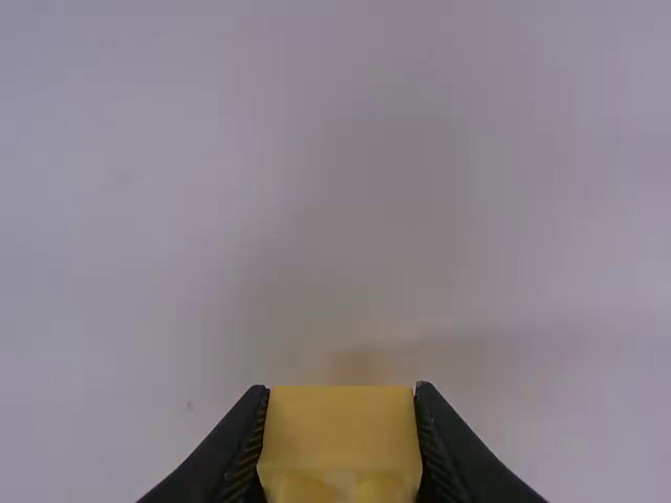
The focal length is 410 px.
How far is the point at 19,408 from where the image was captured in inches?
4.59

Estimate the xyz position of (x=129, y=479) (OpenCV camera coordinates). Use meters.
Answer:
(-0.063, 0.068, 0.123)

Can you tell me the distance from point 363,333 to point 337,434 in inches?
1.31

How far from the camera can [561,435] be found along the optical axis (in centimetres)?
11.9

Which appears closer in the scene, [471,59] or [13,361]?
[471,59]

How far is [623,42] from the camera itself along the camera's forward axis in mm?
91

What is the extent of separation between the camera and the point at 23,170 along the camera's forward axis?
0.323 ft

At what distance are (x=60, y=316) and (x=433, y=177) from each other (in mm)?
104

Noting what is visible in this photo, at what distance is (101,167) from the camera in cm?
9.8

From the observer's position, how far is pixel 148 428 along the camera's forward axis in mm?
118

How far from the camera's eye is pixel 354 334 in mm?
110

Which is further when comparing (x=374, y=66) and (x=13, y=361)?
(x=13, y=361)

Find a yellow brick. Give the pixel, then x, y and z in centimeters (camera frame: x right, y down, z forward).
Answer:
[339,429], at (0.0, 3.5, 8.2)

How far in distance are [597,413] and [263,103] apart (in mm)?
124

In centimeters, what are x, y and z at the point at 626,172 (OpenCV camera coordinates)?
(7.0, -2.0, 9.9)

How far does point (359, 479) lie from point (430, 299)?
48mm

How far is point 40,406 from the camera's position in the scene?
4.58 inches
